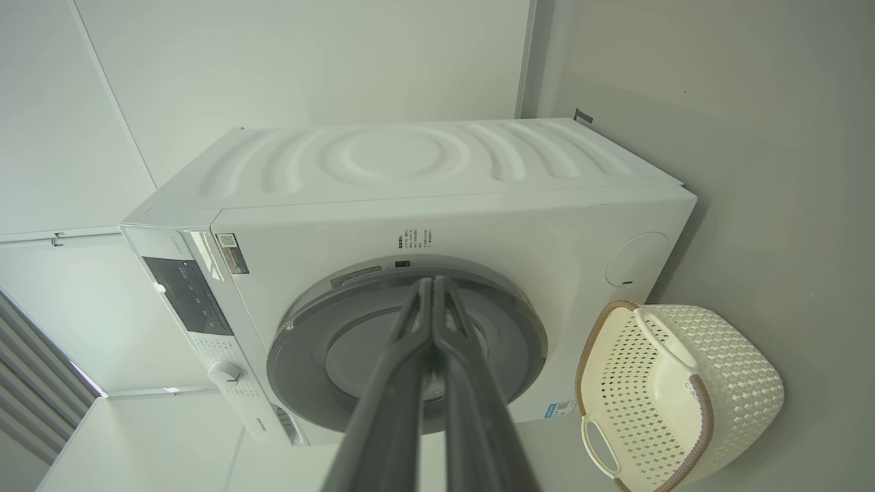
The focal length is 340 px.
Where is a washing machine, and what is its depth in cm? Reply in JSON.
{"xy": [287, 238], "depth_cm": 44.5}
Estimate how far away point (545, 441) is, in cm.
117.2
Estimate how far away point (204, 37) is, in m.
0.823
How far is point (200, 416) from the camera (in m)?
1.279
